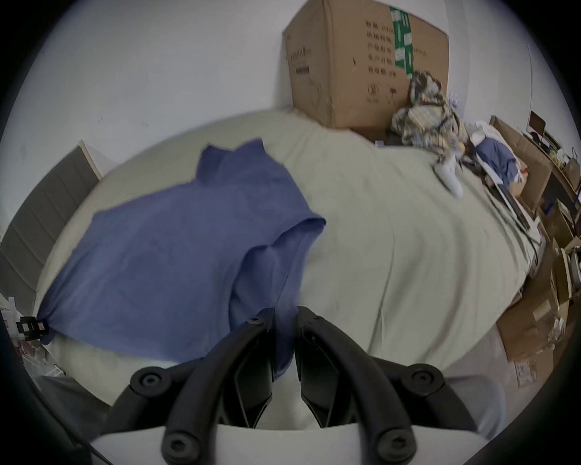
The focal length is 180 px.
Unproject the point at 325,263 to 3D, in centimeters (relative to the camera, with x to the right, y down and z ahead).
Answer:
(3.9, 3.4, 19.2)

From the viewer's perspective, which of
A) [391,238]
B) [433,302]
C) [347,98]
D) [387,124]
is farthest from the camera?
[387,124]

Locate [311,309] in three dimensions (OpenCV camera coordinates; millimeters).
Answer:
(21, 74, 162)

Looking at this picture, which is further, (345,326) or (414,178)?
(414,178)

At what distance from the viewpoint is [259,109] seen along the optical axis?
87.7cm

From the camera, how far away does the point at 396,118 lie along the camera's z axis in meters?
0.444

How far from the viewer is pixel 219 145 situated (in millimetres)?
488

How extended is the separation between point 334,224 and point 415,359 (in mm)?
187

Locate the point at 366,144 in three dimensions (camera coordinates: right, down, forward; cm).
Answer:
(19.7, -23.0, 39.9)

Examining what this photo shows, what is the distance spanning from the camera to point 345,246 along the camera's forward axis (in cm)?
20.4

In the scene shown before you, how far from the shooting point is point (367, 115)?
1.522 ft

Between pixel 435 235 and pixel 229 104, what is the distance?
3.651 ft

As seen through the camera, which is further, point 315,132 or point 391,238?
point 315,132

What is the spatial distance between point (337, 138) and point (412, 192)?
26.5cm

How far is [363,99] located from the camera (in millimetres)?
421

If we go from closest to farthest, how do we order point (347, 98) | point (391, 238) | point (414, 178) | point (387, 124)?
point (391, 238) < point (414, 178) < point (347, 98) < point (387, 124)

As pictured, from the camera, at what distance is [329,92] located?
0.414 metres

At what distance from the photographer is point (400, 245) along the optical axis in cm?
19.6

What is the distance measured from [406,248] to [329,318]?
0.131 meters

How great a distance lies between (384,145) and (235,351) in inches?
20.20

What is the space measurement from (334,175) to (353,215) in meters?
0.104

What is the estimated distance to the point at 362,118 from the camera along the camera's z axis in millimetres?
471

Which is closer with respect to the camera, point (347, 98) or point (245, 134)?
point (347, 98)
